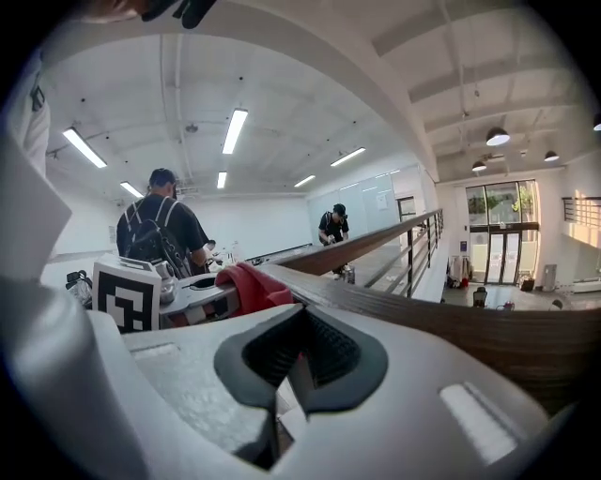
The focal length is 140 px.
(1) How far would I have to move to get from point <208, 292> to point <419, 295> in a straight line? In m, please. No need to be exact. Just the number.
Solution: 1.9
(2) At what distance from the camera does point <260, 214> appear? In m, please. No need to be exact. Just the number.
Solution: 6.0
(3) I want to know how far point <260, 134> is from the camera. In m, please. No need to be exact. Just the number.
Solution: 3.2
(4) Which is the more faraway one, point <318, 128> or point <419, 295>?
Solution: point <318, 128>
